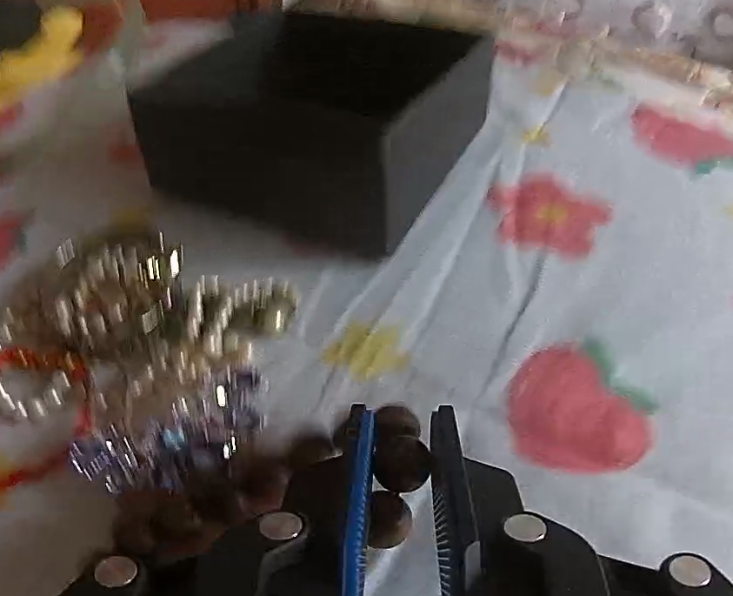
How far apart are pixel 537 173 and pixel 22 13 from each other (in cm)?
22.8

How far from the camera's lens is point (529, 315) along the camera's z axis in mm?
184

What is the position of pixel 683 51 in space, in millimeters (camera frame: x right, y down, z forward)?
(1181, -931, 1603)

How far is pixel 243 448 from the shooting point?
148 mm

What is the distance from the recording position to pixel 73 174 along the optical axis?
26.9 centimetres

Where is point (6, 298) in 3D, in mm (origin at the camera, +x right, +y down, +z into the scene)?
(-163, 1, 202)

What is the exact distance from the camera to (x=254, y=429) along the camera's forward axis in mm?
155

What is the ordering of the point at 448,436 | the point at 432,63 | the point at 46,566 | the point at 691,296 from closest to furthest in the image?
the point at 448,436, the point at 46,566, the point at 691,296, the point at 432,63

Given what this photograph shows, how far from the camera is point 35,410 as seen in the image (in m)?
0.159

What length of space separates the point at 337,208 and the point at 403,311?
0.045 metres

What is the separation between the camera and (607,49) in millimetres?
1095

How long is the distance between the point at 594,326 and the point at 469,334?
46 mm

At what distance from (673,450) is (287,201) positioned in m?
0.163

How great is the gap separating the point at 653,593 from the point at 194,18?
52.85 inches

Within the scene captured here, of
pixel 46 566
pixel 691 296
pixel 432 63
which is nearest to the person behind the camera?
pixel 46 566

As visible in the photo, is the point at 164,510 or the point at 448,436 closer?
the point at 448,436

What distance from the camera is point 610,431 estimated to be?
0.150m

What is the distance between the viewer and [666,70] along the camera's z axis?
102.4 cm

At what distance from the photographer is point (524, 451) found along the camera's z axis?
0.148 metres

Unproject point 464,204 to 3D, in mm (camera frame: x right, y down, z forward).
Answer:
(43, -41, 229)

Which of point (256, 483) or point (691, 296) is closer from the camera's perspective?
point (256, 483)

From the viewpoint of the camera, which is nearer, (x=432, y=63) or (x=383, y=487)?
(x=383, y=487)

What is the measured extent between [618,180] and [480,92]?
0.268ft
